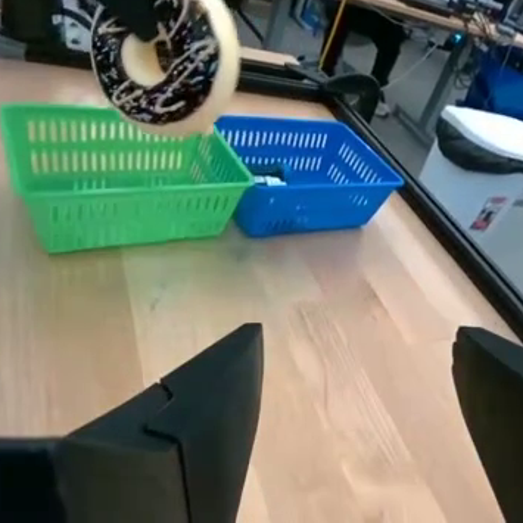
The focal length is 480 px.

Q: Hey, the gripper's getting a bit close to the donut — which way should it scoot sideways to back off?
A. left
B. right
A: B
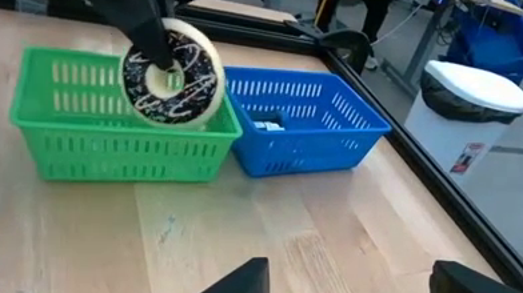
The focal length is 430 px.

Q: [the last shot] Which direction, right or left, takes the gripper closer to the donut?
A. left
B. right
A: A
